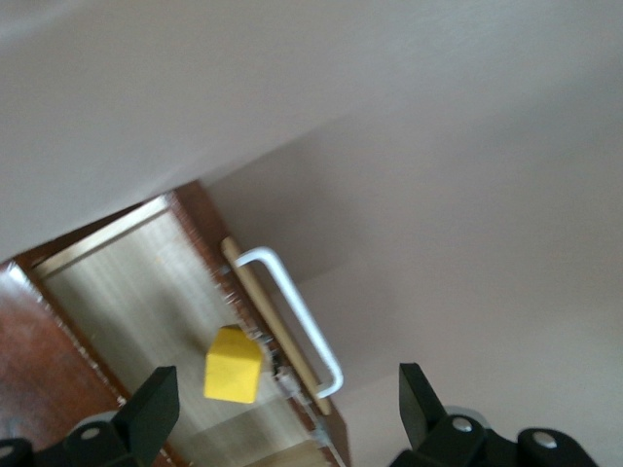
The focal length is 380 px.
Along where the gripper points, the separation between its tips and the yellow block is 172 mm.
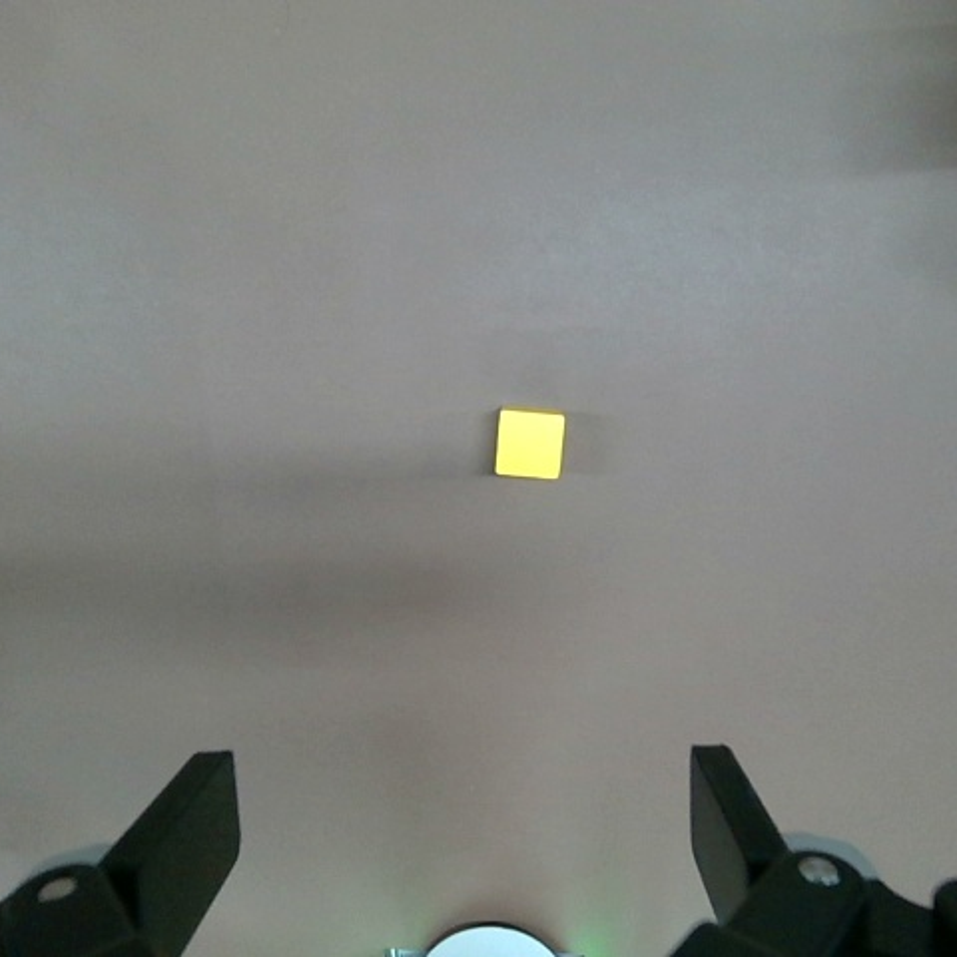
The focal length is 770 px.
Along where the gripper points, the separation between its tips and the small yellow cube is 427 mm.
